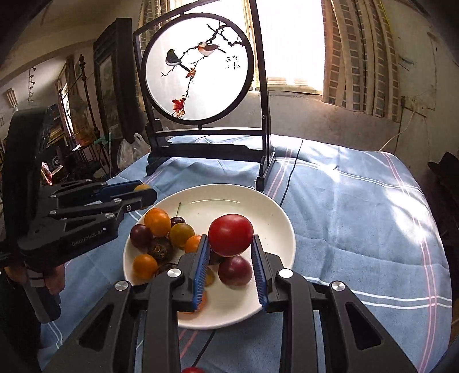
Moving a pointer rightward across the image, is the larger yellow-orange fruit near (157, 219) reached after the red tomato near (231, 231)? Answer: No.
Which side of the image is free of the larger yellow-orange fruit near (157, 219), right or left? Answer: Right.
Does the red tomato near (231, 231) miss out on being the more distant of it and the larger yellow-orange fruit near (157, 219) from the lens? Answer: Yes.
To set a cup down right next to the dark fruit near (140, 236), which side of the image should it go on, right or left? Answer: Left.
